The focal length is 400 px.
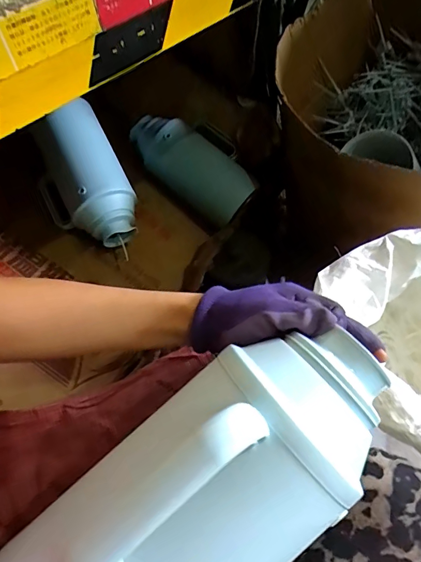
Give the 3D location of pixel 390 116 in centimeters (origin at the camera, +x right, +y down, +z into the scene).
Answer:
(44.9, -41.1, 100.1)

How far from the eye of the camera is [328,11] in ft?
3.234

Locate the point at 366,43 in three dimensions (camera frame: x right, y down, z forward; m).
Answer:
(0.410, -0.625, 1.055)

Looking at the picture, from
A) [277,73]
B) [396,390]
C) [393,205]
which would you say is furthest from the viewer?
[277,73]

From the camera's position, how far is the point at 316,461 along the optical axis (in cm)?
28.3

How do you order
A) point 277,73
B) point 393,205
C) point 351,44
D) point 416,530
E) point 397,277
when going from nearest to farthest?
point 416,530
point 397,277
point 393,205
point 277,73
point 351,44

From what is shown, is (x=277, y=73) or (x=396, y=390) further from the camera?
(x=277, y=73)

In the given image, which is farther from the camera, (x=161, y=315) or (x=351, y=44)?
(x=351, y=44)

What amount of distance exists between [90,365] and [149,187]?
1.459 ft

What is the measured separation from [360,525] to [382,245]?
14.51 inches

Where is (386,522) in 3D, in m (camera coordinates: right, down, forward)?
(0.145, 0.198, 0.329)

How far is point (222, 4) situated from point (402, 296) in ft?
1.654

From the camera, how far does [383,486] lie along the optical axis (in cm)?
34.9

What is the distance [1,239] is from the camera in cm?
88.7

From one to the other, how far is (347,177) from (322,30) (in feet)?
1.820

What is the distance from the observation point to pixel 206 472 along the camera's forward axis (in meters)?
0.227

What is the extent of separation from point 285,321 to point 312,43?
3.165ft

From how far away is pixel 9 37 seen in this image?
0.371 metres

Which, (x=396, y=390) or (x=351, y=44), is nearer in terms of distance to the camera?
(x=396, y=390)

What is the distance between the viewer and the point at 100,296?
14.46 inches

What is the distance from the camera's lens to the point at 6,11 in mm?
351

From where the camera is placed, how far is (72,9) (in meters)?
0.385

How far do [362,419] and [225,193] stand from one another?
2.436 feet
